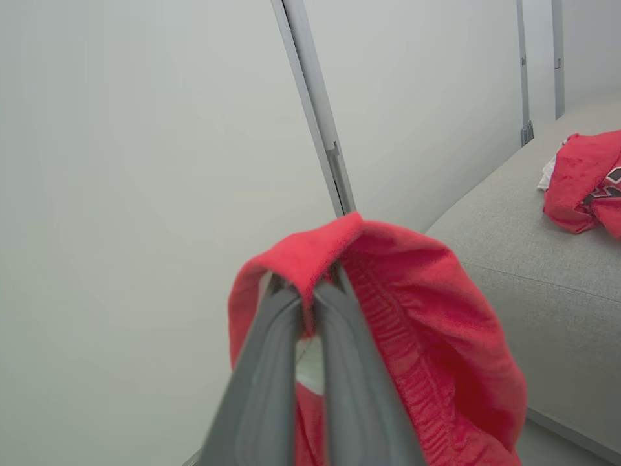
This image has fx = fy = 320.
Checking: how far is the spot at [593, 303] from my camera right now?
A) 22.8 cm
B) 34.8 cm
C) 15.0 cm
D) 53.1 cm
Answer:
B) 34.8 cm
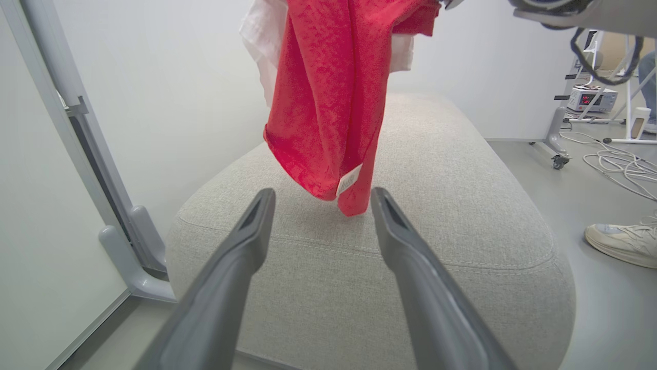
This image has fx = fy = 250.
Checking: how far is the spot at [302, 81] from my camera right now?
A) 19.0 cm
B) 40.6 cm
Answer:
A) 19.0 cm
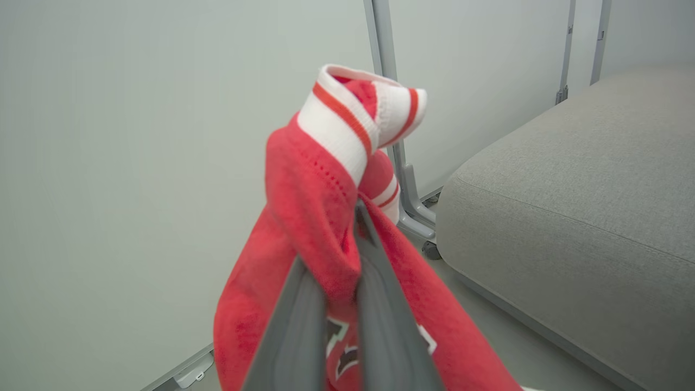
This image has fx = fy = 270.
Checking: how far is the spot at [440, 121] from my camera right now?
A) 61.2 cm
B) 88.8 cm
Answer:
B) 88.8 cm
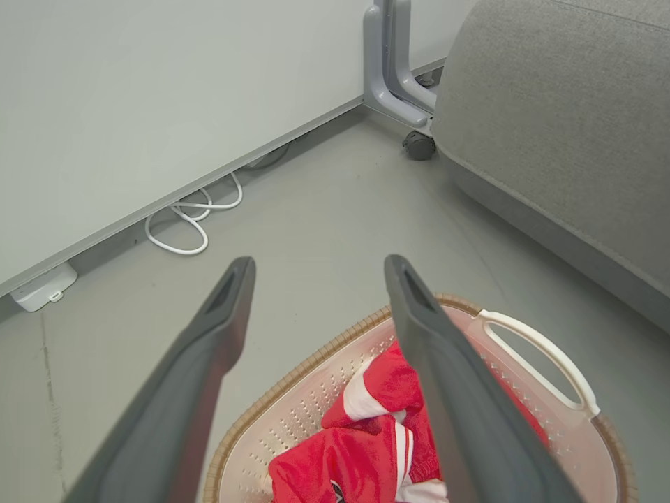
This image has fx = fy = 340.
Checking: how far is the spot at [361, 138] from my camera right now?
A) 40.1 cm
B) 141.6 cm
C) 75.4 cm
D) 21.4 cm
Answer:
C) 75.4 cm
